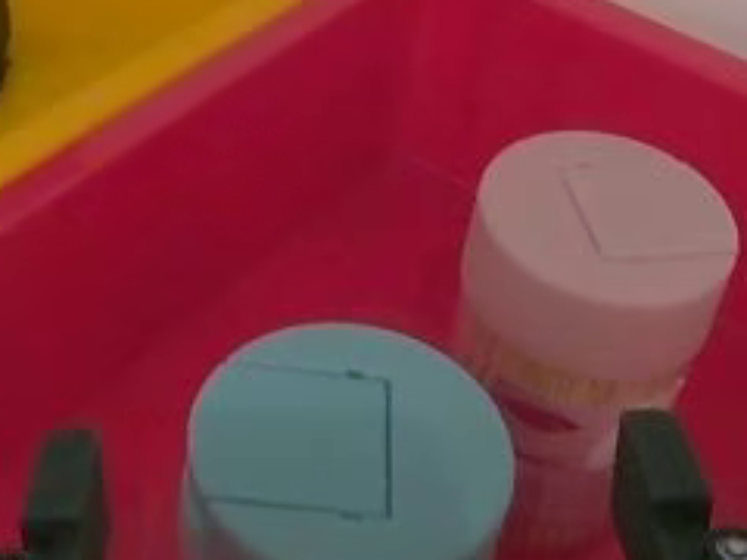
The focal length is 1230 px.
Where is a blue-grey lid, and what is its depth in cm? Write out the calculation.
Position in the image: (347, 468)
Edge pixels: (187, 475), (506, 510)
Span in pixels = √((506 - 187)² + (510 - 475)²) = 321 px
Actual span ≈ 4.7 cm
Distance = focal length · actual span / span in pixels = 1230 · 4.7 / 321 = 18.0 cm
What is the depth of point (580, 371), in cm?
22.9
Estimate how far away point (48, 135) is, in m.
0.258
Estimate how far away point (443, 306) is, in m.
0.326
